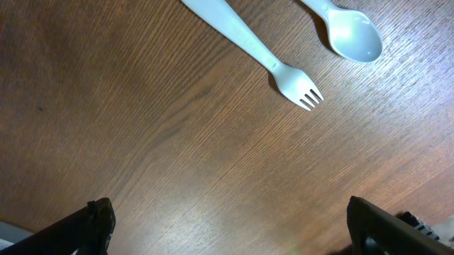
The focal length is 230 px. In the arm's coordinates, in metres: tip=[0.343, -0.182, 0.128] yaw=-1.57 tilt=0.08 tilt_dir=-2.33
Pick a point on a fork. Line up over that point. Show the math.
Fork: pixel (215, 11)
Spot straight below the gripper: (217, 96)
Gap right in the picture ≈ -0.002 m
Gap up in the picture ≈ 0.072 m
Picture right, in the arm's axes = (cos(yaw), sin(yaw)) = (cos(-1.57), sin(-1.57)) = (0.001, -1.000)
Picture up, in the arm's axes = (-sin(yaw), cos(yaw)) = (1.000, 0.001)
Move = gap right × picture right + gap up × picture up = -0.002 × (0.001, -1.000) + 0.072 × (1.000, 0.001) = (0.072, 0.002) m
Target = tip + move = (0.343, -0.182) + (0.072, 0.002) = (0.415, -0.180) m
Distance to move = √(0.072² + 0.002²) = 0.072 m
Lined up before the move (within 0.02 m)? 0.072 ≥ 0.02, so no
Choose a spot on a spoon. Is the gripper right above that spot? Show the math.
Spoon: pixel (353, 35)
Spot straight below the gripper: (217, 96)
Gap right in the picture ≈ 0.110 m
Gap up in the picture ≈ 0.056 m
Picture right, in the arm's axes = (cos(yaw), sin(yaw)) = (cos(-1.57), sin(-1.57)) = (0.001, -1.000)
Picture up, in the arm's axes = (-sin(yaw), cos(yaw)) = (1.000, 0.001)
Move = gap right × picture right + gap up × picture up = 0.110 × (0.001, -1.000) + 0.056 × (1.000, 0.001) = (0.056, -0.110) m
Target = tip + move = (0.343, -0.182) + (0.056, -0.110) = (0.399, -0.292) m
Distance to move = √(0.056² + (-0.110)²) = 0.123 m
Lined up (within 0.02 m)? 0.123 ≥ 0.02, so no
